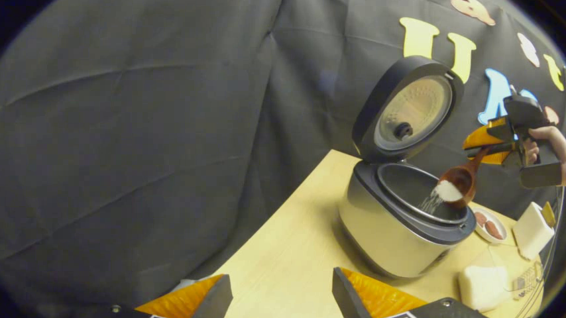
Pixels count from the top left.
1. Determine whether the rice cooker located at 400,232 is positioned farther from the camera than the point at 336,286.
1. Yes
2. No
1
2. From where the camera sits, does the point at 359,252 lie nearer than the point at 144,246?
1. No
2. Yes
2
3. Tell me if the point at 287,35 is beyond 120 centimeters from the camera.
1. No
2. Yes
1
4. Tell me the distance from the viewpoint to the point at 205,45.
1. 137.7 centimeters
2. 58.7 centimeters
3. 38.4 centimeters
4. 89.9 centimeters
2
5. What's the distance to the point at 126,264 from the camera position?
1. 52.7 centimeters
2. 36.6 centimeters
1
